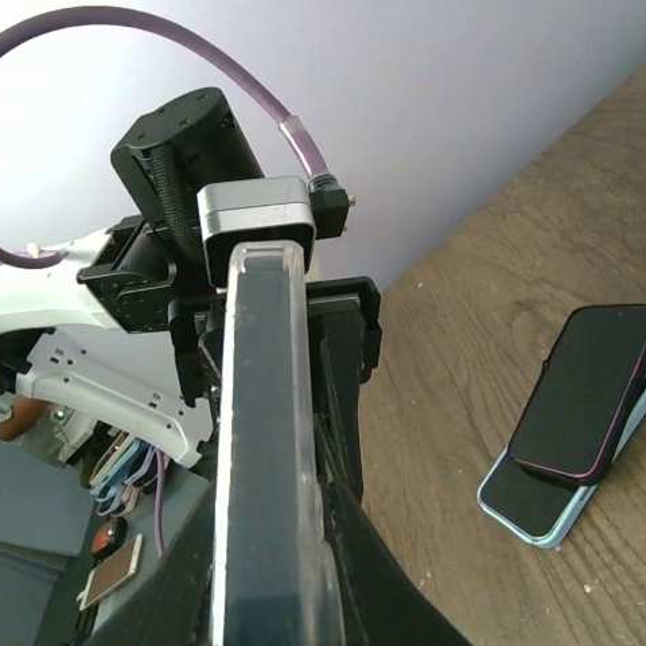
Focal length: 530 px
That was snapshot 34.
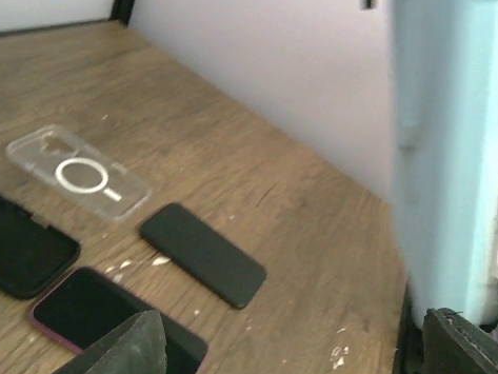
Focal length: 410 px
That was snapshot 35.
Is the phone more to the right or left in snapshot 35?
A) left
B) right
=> A)
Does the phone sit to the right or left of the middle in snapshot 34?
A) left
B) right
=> B)
